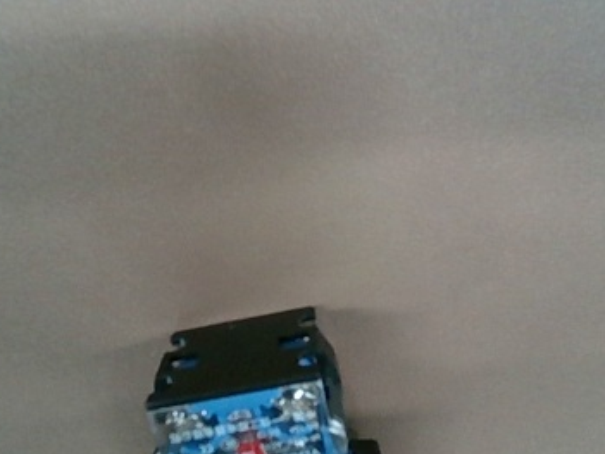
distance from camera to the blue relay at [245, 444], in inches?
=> 5.0 in
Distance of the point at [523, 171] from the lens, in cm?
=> 13.7 cm
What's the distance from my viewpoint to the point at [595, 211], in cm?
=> 14.2 cm
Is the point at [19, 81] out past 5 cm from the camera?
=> Yep
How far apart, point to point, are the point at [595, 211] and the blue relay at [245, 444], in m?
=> 0.087 m
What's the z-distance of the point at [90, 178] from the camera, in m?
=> 0.132 m
